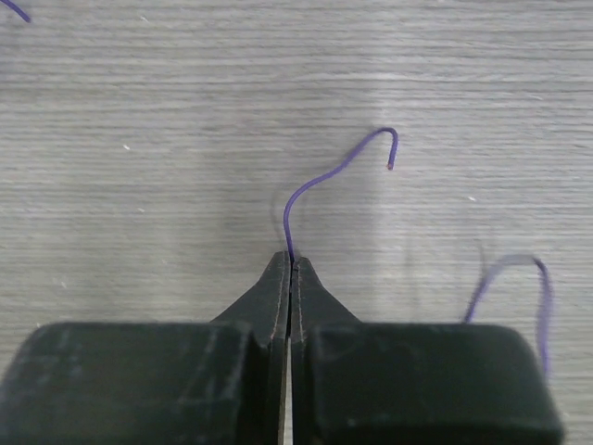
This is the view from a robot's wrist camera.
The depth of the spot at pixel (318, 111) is 5.8 inches.
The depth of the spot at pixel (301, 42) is 5.7 inches.
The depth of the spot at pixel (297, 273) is 4.7 inches.
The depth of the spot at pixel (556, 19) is 5.8 inches.
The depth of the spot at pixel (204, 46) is 5.6 inches.
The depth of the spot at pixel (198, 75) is 5.7 inches.
